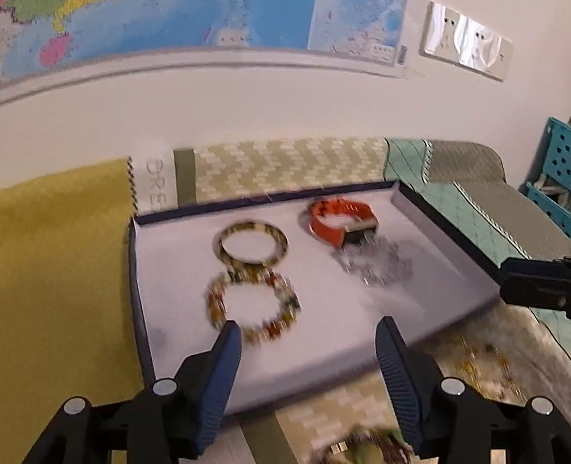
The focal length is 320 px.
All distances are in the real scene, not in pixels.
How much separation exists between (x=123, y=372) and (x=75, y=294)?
3.50 inches

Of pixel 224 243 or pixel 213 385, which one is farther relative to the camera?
pixel 224 243

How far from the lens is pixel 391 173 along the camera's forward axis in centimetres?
46.1

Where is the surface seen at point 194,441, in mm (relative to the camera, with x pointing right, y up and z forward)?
(-23, -50, 62)

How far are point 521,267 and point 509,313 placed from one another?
0.11 meters

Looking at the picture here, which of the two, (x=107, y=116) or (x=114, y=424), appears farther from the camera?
(x=107, y=116)

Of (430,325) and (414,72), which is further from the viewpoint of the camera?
(414,72)

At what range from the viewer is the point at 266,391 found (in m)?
0.18

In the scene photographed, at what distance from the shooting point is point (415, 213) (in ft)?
1.12

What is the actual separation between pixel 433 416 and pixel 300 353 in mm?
148

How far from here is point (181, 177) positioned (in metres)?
0.34

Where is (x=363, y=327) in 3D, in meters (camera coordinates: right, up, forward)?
(0.059, -0.072, 0.227)

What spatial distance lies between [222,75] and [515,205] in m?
0.47

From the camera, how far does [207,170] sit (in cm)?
34.5

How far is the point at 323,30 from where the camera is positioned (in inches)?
12.52

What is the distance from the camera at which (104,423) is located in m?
0.06

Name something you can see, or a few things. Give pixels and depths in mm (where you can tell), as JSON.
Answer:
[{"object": "orange watch", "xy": [343, 222]}, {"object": "tray", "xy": [161, 284], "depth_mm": 237}, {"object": "bangle", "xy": [252, 244]}]

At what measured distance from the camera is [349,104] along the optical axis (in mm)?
396
